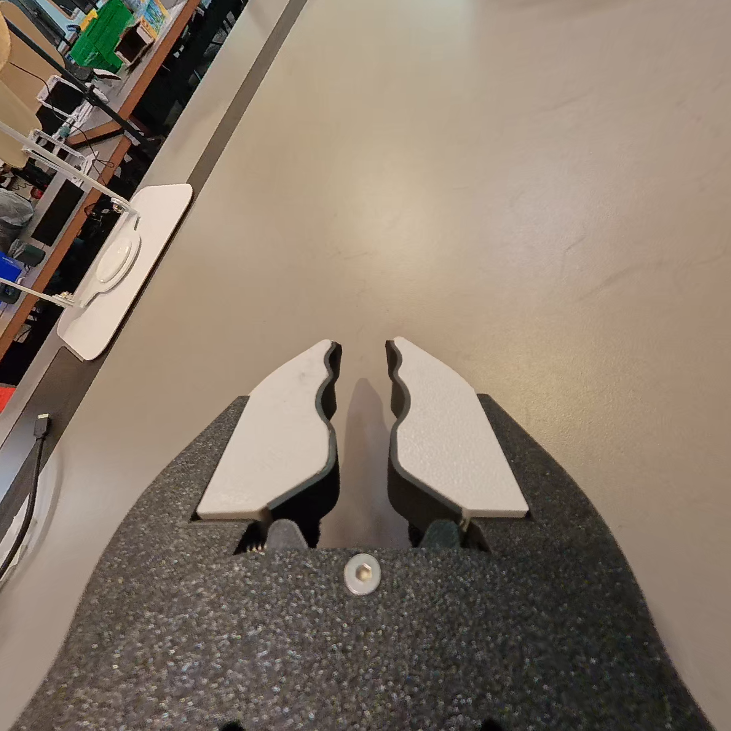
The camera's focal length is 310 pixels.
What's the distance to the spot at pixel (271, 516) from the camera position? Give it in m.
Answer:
0.063 m.
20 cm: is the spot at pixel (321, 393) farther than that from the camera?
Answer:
Nope.
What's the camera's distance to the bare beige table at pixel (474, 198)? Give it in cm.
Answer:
17.4 cm.
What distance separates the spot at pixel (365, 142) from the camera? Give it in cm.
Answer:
23.6 cm.
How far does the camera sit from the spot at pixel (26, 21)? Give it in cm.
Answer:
127.5 cm.
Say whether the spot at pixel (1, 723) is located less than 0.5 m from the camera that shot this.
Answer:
Yep.
